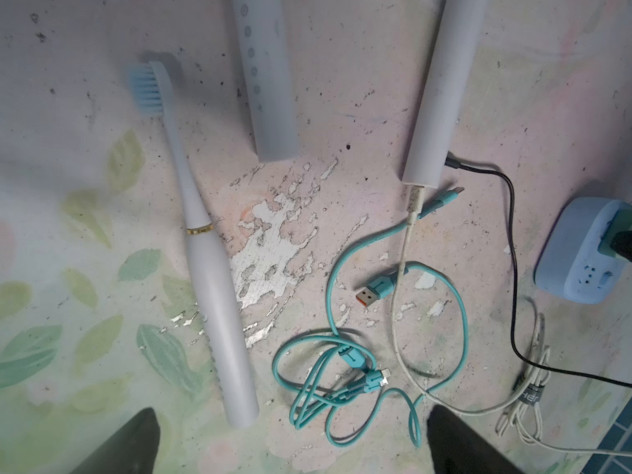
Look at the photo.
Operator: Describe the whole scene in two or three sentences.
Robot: An electric toothbrush with blue bristles lies on a worn surface with a leaf pattern, and other long white objects are partly visible at the top. Teal, white and black cables lie to the right, near a light blue power adapter. Patches of the surface's coating have peeled away in the middle.
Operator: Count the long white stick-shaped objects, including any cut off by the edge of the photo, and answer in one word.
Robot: Three
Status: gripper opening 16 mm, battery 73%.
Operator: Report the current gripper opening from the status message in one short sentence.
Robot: The gripper opening is 16 mm.
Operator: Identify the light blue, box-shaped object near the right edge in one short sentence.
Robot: It is a light blue power socket adapter with something plugged into it.
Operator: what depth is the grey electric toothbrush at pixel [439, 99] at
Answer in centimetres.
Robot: 18.7 centimetres
